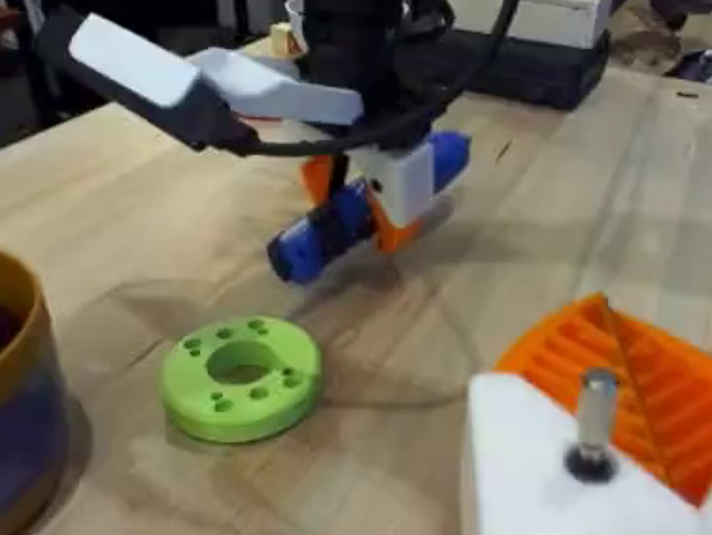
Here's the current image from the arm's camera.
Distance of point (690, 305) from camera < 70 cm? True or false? True.
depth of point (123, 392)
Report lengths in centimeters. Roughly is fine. Approx. 41 cm.
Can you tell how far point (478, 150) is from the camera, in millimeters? Approx. 683 mm.
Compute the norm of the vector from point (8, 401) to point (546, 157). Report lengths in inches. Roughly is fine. Approx. 20 in.
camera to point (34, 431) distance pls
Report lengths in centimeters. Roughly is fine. Approx. 32 cm.
